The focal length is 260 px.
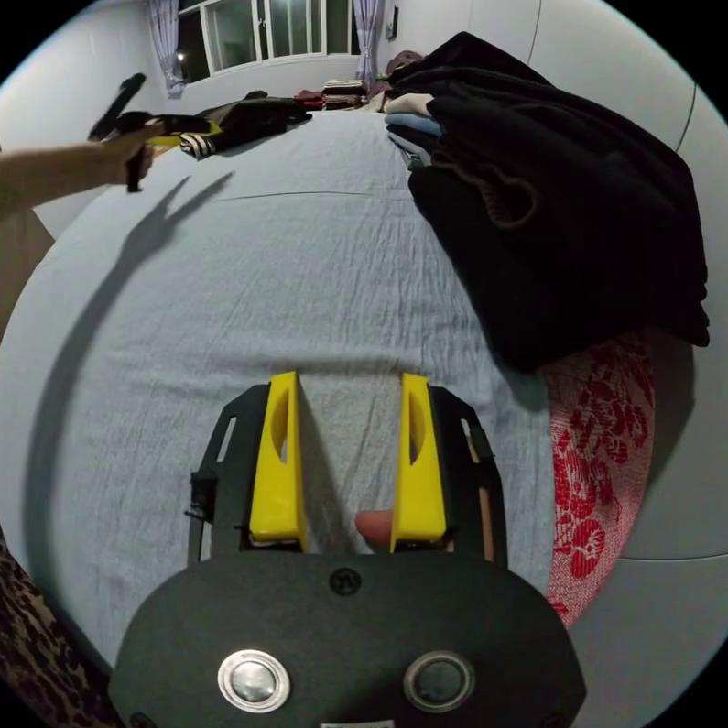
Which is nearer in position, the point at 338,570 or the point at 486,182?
the point at 338,570

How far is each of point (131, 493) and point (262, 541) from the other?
0.133 metres

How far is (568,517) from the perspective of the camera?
0.447 feet

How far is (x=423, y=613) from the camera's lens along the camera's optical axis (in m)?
0.035

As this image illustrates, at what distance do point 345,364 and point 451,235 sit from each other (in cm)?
16.0

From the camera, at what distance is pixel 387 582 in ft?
0.134

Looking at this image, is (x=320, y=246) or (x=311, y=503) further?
(x=320, y=246)

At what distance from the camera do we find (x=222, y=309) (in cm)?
18.0

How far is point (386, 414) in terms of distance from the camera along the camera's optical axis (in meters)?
0.154

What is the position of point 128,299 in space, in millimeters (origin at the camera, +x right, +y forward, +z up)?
(-230, 186, 71)

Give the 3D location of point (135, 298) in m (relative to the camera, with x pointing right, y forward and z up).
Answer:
(-0.220, 0.187, 0.071)

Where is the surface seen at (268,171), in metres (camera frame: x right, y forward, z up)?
(-0.142, 0.325, 0.304)

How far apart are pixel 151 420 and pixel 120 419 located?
0.102ft

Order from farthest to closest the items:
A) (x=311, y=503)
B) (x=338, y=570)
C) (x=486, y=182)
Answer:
1. (x=486, y=182)
2. (x=311, y=503)
3. (x=338, y=570)

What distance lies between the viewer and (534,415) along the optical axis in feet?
0.552

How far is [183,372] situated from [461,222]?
252 mm

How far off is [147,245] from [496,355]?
1.292ft

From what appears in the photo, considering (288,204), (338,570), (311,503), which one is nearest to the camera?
(338,570)

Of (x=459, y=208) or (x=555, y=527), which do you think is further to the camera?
(x=459, y=208)

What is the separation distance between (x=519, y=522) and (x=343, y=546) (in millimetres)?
117

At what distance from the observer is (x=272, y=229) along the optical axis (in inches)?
9.27

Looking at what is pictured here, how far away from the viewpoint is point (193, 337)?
0.168 m

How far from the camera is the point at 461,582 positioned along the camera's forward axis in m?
0.040
